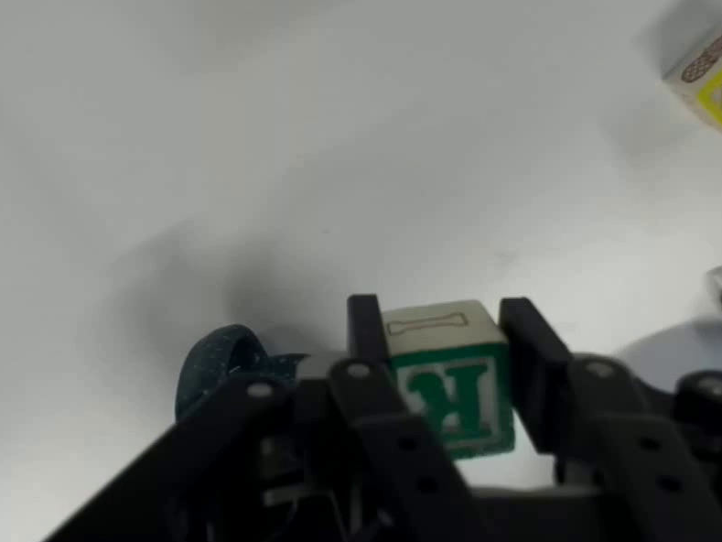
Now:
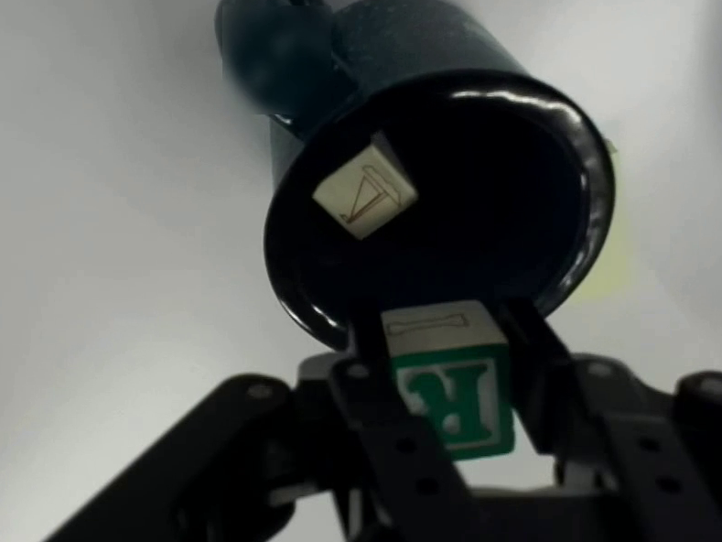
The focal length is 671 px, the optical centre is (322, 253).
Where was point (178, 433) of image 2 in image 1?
on the gripper
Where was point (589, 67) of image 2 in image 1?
hidden
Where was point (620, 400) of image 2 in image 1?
on the gripper
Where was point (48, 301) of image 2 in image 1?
[3, 476]
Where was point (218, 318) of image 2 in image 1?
hidden
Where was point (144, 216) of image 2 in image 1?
[97, 440]
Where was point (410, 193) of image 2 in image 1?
hidden
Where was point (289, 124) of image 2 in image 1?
hidden
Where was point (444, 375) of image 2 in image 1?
moved
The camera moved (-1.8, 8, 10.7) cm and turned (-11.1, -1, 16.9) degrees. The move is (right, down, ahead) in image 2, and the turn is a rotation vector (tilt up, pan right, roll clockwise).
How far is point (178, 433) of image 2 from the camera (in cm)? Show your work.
Match in image 1: it moves with the camera, so can't triangulate
Estimated depth: about 10.8 cm
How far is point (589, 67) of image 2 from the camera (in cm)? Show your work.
Match in image 1: hidden, so can't triangulate
Estimated depth: about 27.4 cm
